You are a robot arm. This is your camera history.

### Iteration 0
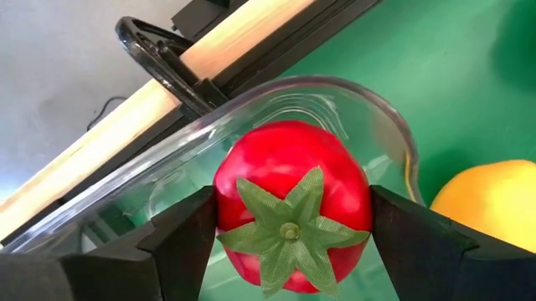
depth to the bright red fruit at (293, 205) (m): 0.089
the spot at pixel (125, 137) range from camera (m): 0.172
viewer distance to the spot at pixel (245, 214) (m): 0.095

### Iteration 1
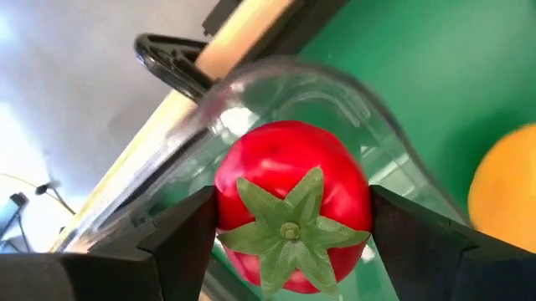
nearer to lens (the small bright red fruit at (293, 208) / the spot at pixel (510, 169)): small bright red fruit at (293, 208)
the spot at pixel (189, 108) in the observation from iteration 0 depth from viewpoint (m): 0.141
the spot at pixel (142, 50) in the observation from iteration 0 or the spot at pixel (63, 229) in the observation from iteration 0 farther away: spot at pixel (63, 229) in the observation from iteration 0
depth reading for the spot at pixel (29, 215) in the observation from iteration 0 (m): 0.187
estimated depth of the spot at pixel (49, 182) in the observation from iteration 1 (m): 1.333
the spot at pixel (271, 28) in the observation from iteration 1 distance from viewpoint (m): 0.146
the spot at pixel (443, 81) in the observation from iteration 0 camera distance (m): 0.156
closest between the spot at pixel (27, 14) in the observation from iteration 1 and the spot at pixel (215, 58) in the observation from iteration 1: spot at pixel (215, 58) in the observation from iteration 1
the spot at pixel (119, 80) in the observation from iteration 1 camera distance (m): 1.051
